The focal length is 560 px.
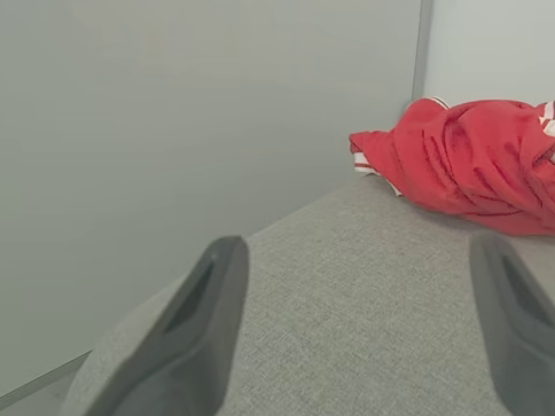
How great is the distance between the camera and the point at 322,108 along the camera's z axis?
77.7 cm

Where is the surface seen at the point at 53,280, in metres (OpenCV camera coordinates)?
(-0.212, 0.070, 0.587)

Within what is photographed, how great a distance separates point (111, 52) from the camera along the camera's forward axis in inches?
21.44

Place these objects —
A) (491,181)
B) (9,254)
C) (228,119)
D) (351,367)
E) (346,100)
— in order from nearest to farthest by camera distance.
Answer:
(351,367)
(491,181)
(9,254)
(228,119)
(346,100)

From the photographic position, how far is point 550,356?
0.233 feet

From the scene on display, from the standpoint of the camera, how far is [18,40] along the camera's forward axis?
48.5 cm

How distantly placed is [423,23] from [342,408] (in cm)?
75.7

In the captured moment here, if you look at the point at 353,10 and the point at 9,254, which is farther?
the point at 353,10

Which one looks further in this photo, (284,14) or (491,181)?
(284,14)

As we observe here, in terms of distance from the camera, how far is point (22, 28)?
0.483 m

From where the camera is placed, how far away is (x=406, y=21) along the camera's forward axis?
0.843m

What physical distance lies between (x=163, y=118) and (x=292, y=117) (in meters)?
0.193

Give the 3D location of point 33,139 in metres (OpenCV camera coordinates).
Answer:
(-0.204, -0.059, 0.523)

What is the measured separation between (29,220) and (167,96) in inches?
6.89

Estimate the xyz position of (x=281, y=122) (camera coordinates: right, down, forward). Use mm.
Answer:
(7, -110, 733)

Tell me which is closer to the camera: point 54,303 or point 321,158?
point 54,303

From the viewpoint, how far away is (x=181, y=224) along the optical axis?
0.677 m

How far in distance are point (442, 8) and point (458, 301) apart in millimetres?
666

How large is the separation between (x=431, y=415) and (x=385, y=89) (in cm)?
67.8

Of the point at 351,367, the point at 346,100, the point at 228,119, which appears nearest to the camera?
the point at 351,367

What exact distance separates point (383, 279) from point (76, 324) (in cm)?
40.3

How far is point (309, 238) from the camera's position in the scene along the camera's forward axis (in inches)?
15.09

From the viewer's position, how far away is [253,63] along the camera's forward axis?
666 millimetres
